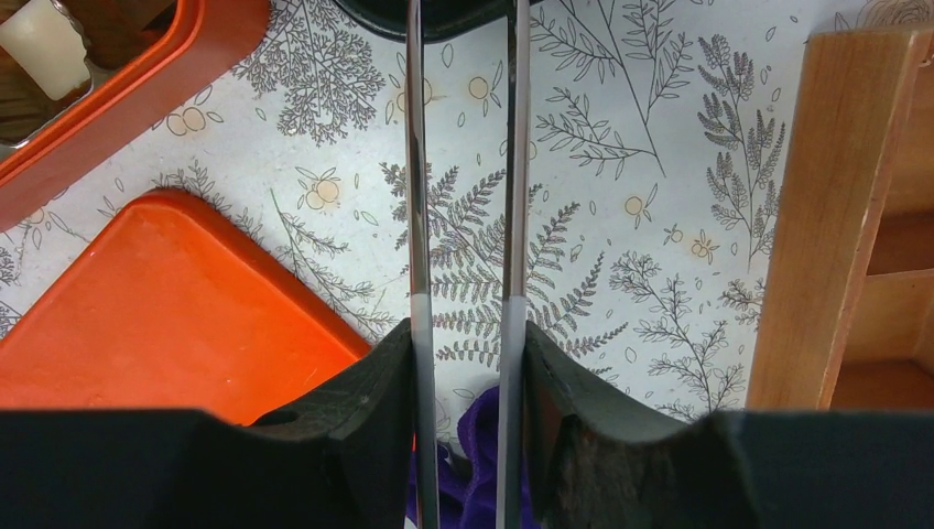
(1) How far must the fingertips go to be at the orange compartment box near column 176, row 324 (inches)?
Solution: 6.5 inches
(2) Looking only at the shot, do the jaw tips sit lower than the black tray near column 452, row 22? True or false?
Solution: true
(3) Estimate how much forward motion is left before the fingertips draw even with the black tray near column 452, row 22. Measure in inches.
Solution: 3.5 inches
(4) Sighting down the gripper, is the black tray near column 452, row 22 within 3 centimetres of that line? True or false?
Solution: false
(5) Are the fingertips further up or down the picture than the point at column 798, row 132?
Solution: down
